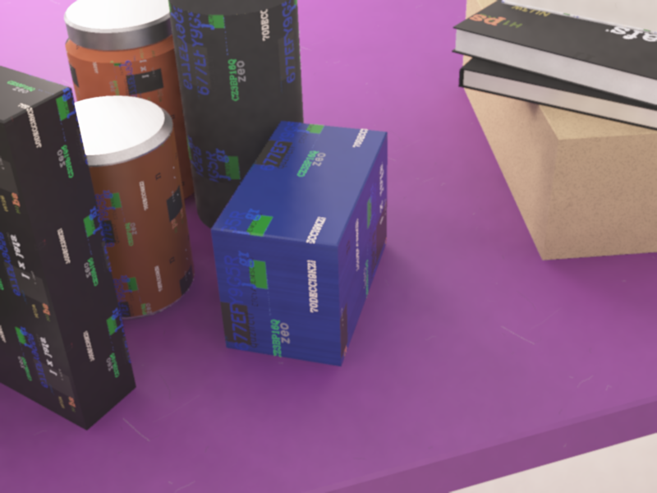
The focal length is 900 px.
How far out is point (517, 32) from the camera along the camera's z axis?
1.808 ft

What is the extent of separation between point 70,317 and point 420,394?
0.179m

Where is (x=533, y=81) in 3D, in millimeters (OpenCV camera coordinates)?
(122, -98, 533)

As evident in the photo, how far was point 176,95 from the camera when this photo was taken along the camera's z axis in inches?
22.53

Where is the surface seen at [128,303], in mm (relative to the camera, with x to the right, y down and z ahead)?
(-113, 32, 508)

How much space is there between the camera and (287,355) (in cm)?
48.7

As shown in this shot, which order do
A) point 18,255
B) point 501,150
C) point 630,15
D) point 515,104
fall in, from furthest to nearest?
point 501,150 > point 515,104 > point 630,15 > point 18,255

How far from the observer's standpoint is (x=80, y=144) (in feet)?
1.266

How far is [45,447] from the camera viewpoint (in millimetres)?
443

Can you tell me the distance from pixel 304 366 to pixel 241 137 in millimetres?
148

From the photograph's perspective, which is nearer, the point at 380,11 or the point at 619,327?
the point at 619,327

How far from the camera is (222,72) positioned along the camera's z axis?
1.696ft

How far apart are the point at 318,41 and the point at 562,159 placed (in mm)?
384

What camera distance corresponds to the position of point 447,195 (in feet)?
2.026

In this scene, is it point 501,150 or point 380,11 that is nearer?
point 501,150

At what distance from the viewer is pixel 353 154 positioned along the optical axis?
0.505 metres

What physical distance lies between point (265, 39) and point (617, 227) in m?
0.238
